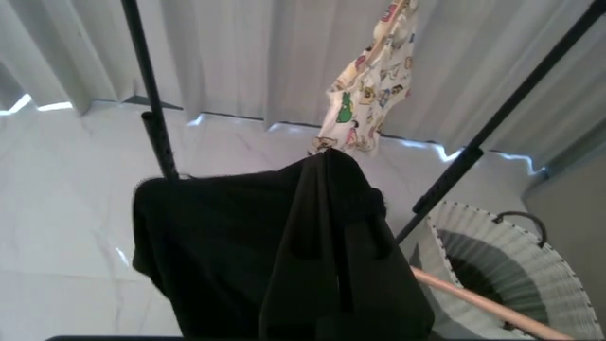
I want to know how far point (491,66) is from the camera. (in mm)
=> 1328 mm
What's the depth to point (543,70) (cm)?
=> 56.0 cm
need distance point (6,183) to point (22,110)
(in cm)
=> 42.2 cm
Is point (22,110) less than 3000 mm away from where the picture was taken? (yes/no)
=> Yes
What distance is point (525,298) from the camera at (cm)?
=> 100.4 cm
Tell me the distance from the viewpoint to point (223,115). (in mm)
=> 1615 mm
